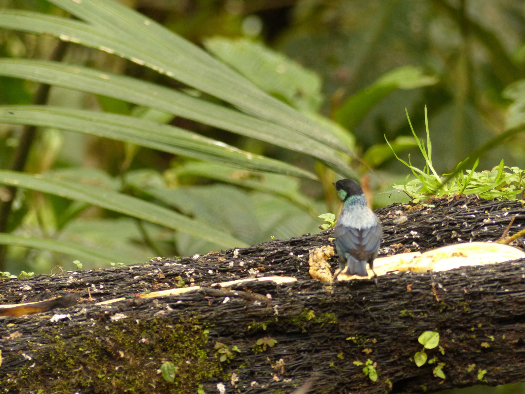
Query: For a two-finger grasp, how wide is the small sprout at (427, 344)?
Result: Roughly 3 cm
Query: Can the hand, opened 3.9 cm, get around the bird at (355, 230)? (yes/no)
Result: No
